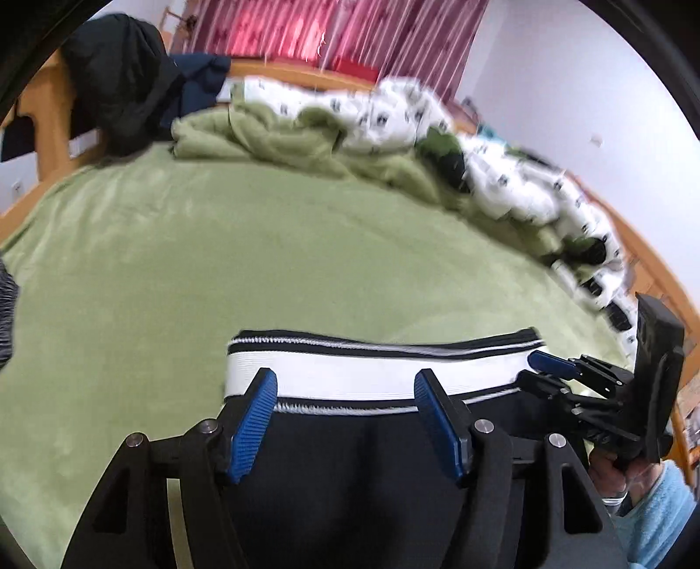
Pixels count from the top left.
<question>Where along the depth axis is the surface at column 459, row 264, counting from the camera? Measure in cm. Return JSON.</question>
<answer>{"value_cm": 46.5}</answer>
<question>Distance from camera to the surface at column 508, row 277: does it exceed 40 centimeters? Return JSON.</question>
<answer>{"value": true}</answer>
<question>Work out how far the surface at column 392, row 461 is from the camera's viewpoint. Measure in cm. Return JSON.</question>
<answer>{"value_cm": 14.8}</answer>
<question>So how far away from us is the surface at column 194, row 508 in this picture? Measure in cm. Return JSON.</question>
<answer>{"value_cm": 4.0}</answer>
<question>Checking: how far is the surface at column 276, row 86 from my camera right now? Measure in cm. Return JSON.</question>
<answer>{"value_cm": 58.5}</answer>
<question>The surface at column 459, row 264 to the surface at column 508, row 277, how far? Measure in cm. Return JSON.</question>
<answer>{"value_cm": 15.3}</answer>
